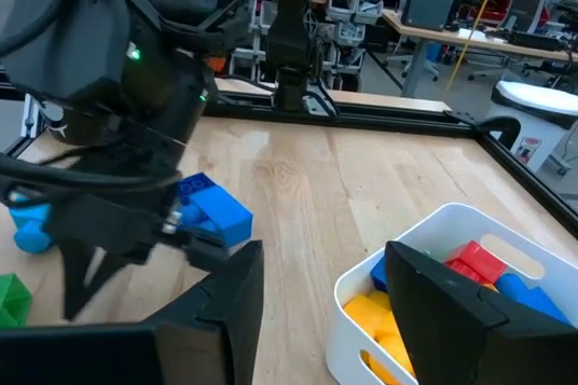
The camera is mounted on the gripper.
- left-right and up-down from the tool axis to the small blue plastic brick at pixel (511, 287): right: 0.167 m, down: 0.114 m
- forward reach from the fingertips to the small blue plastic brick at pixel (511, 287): 0.145 m
